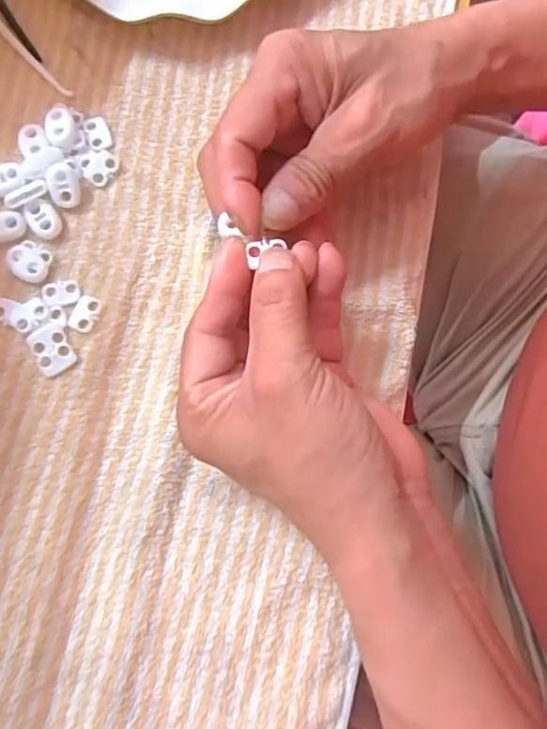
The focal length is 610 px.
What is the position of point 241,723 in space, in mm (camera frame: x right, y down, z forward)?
(-14, 158, 281)

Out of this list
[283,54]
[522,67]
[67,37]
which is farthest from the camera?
[67,37]

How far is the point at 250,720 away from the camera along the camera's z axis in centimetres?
28.1

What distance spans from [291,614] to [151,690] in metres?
0.071

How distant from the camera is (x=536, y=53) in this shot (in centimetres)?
26.9

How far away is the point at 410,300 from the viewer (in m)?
0.312

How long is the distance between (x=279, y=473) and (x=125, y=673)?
0.427 ft

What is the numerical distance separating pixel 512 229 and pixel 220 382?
0.247 meters

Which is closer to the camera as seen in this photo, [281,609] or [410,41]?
[410,41]

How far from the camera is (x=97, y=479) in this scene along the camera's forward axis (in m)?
0.295

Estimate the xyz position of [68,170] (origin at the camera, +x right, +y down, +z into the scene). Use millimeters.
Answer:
(-104, -99, 303)

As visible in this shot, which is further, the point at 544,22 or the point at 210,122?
the point at 210,122

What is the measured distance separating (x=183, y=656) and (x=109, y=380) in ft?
0.431

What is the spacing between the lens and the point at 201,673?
286mm

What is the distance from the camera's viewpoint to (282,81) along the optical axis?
24.3 centimetres

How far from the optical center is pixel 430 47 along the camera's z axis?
0.828ft

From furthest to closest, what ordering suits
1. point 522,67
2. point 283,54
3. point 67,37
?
point 67,37 → point 522,67 → point 283,54

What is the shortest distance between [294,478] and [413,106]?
0.156 m

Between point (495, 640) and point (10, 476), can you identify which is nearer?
point (495, 640)

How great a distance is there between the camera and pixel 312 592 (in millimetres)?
292

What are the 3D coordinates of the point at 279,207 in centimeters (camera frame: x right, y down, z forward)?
(0.2, -6.7, 25.9)

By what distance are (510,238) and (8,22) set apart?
0.327m

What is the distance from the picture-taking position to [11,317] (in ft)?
0.981
